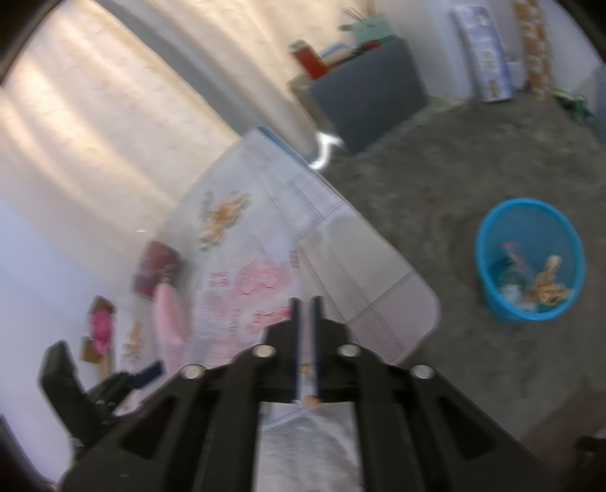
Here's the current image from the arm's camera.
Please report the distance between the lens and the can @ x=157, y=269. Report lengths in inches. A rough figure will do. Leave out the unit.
12

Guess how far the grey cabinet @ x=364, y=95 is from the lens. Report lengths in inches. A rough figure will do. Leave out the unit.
31

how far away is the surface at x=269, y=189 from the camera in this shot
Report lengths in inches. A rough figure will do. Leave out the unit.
12

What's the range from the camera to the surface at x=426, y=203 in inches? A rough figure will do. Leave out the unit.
26

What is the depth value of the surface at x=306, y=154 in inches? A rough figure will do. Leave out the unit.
42

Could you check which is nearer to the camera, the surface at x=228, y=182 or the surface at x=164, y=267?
surface at x=164, y=267

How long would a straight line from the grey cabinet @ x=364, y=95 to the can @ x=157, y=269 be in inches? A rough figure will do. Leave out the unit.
38

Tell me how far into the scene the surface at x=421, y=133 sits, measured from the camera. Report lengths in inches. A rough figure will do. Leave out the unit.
33

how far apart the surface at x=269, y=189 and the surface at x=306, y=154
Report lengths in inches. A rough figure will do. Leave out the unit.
34

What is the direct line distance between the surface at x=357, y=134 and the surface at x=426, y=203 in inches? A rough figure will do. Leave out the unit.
18

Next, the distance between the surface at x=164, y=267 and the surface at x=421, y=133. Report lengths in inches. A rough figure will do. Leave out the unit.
41

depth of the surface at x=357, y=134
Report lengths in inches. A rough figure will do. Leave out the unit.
36

